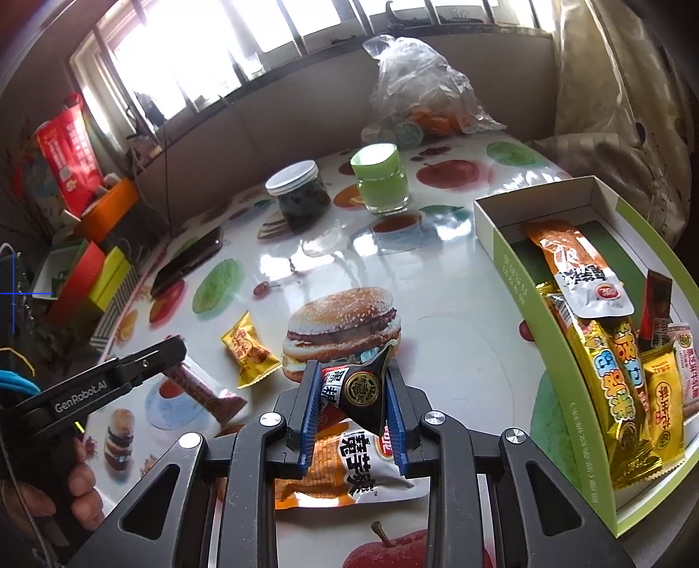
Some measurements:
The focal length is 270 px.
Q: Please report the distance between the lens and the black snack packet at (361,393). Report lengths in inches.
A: Approx. 4.0 inches
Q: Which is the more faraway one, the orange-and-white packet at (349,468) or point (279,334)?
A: Point (279,334)
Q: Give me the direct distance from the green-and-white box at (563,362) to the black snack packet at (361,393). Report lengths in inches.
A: Approx. 4.1 inches
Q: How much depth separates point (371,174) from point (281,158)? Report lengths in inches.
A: Approx. 10.4 inches
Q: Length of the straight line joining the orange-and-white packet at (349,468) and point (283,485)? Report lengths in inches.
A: Approx. 1.7 inches
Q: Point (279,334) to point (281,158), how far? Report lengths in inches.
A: Approx. 17.8 inches
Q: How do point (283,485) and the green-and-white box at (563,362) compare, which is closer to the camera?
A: The green-and-white box at (563,362)
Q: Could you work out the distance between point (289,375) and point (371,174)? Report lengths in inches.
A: Approx. 8.0 inches
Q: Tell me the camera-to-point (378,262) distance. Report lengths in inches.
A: Approx. 9.2 inches
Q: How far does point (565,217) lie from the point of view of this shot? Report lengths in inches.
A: Approx. 7.1 inches
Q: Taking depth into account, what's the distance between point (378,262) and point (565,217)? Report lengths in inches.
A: Approx. 7.4 inches
